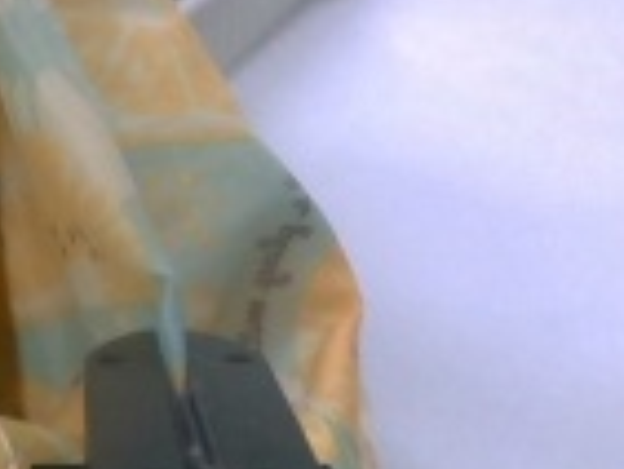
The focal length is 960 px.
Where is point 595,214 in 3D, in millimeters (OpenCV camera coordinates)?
(66, -4, 255)

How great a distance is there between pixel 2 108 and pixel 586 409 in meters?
0.139

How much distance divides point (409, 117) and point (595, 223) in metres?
0.059

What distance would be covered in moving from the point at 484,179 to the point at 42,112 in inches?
6.39

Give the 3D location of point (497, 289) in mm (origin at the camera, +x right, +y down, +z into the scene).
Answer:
(41, 13, 236)

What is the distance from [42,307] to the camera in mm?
126

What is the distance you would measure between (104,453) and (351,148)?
0.197m

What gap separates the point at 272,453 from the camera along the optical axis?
3.39 inches

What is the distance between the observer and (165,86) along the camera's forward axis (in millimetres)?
163

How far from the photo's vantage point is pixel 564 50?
12.07 inches

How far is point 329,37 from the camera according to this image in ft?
1.024

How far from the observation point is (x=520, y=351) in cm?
22.2

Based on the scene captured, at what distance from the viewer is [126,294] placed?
0.115 metres

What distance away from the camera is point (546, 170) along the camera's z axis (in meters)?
0.268

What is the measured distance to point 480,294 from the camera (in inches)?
9.24

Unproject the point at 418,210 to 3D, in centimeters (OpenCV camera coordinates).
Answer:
(2.5, -0.5, 25.5)
